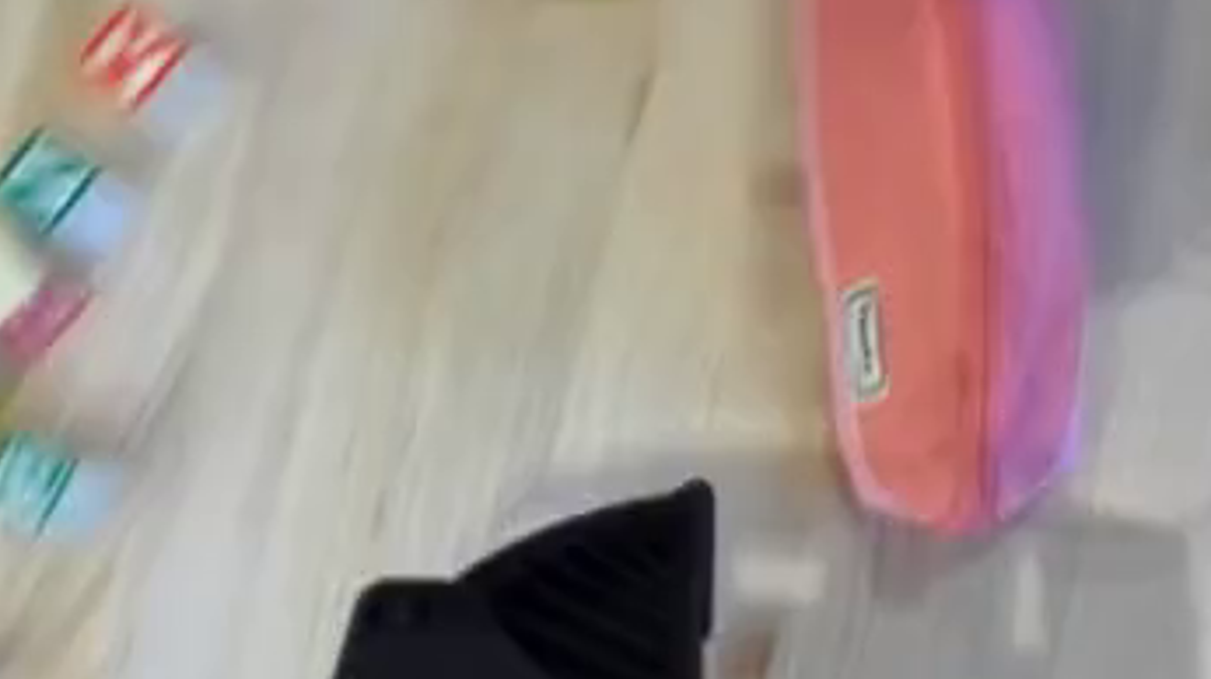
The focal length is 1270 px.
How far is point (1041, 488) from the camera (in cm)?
43.3
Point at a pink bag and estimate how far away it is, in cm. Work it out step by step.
Location: (939, 82)
Opposite edges: (814, 181), (1076, 160)
Apparent size = √((1076 − 814)² + (181 − 160)²) = 263 px
Physical size ≈ 8.2 cm
Depth = focal length × physical size / apparent size = 1270 × 8.2 / 263 = 39.6 cm
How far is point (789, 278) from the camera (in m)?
0.448
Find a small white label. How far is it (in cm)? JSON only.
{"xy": [859, 302], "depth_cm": 39.3}
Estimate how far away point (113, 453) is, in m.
0.460
